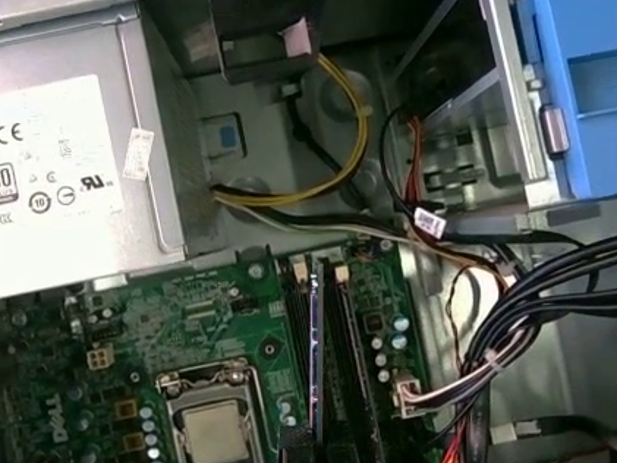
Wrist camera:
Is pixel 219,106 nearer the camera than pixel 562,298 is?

No

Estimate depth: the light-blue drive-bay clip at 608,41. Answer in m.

0.171

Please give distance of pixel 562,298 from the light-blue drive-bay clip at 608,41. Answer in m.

0.112

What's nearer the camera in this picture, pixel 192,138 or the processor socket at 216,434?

pixel 192,138

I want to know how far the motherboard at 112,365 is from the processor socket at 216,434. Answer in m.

0.068

